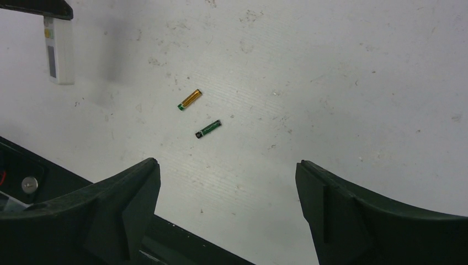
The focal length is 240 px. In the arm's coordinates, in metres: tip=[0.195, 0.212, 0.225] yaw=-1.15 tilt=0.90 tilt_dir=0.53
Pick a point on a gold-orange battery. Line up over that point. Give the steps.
Gold-orange battery: at (195, 95)
Where the gripper would land: (249, 146)
Error right in the picture ≈ -0.084 m
Error up in the picture ≈ 0.080 m
Picture right, in the arm's axes = (cos(yaw), sin(yaw)) = (cos(-1.15), sin(-1.15)) = (0.408, -0.913)
Picture up, in the arm's axes = (-sin(yaw), cos(yaw)) = (0.913, 0.408)
Move = error right · picture right + error up · picture up = -0.084 · (0.408, -0.913) + 0.080 · (0.913, 0.408) = (0.039, 0.109) m
Target = tip + move = (0.195, 0.212) + (0.039, 0.109) = (0.234, 0.321) m
Length of the move = √(0.039² + 0.109²) = 0.116 m
Lined up to begin with (within 0.02 m)? 0.116 ≥ 0.02, so no
